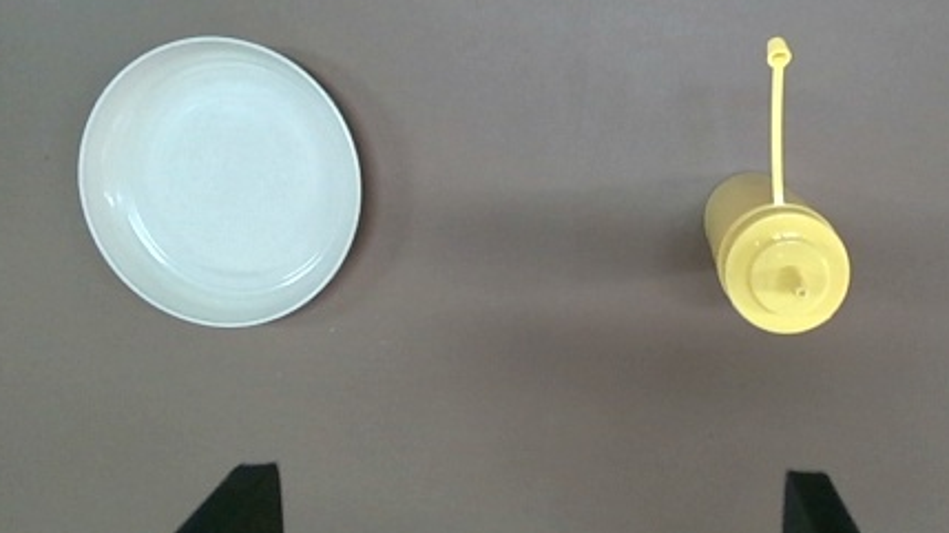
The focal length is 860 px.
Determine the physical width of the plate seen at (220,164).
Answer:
7.7 inches
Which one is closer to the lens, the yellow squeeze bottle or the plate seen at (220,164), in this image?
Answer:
the yellow squeeze bottle
